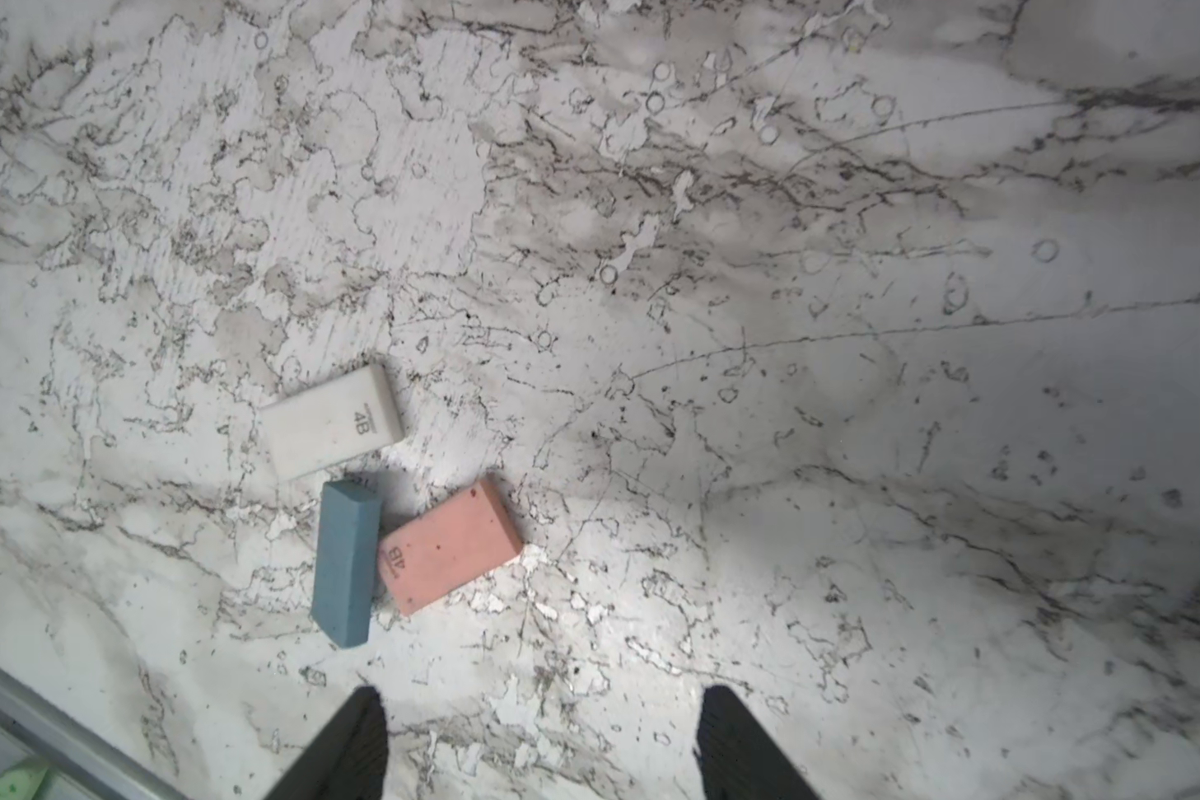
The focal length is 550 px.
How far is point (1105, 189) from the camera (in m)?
0.142
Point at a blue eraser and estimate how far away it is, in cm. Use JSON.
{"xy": [349, 506], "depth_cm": 17.5}
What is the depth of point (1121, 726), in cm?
14.7
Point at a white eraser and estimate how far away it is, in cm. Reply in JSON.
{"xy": [338, 420], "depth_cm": 18.1}
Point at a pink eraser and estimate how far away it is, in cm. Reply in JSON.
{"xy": [459, 540], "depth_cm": 17.5}
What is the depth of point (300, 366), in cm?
19.5
